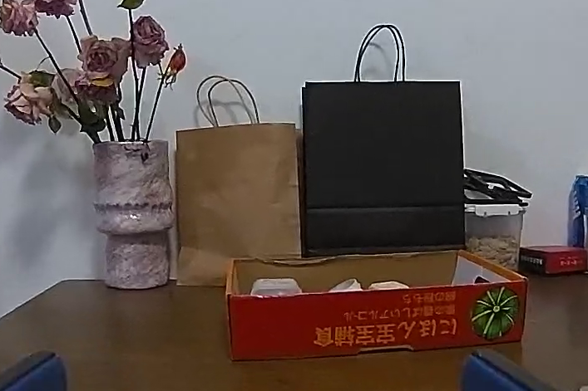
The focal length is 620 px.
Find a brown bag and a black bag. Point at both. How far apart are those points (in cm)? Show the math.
Brown bag: at (238, 198), depth ≈ 101.6 cm
Black bag: at (382, 146), depth ≈ 95.9 cm
Difference in the image plane ≈ 24.1 cm
Depth difference = 101.6 - 95.9 = 5.7 cm
Distance = √(difference in the image plane² + depth difference²) = √(24.1² + 5.7²) = 24.8 cm
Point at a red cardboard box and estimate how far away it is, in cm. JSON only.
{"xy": [460, 300], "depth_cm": 63.3}
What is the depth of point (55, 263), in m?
1.105
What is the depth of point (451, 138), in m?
0.951
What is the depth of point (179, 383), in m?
0.570
